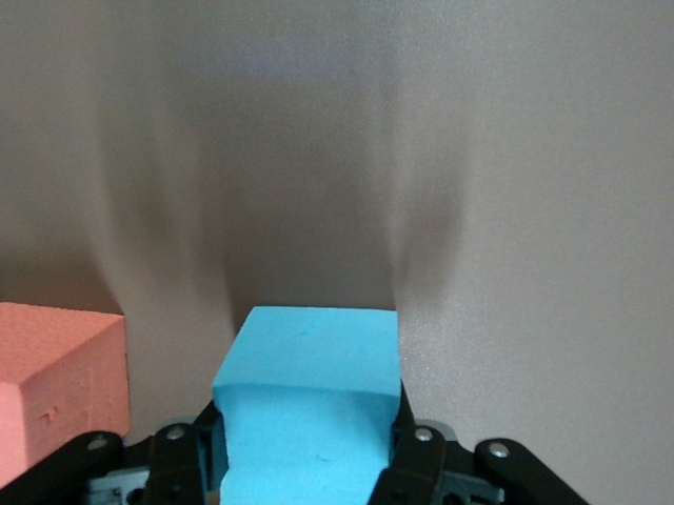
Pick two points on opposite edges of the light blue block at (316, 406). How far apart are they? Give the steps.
Actual size ≈ 5.5 cm
Edges: (217, 406), (398, 406)
Size in pixels = 398 − 217 = 181 px
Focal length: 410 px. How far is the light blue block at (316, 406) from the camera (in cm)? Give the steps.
Distance from the camera = focal length × actual size / size in pixels = 410 × 5.5 / 181 = 12.5 cm
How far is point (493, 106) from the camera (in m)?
0.151
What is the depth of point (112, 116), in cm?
16.1
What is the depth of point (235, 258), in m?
0.173
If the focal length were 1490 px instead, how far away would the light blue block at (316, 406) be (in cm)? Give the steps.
Distance from the camera = focal length × actual size / size in pixels = 1490 × 5.5 / 181 = 45.3 cm
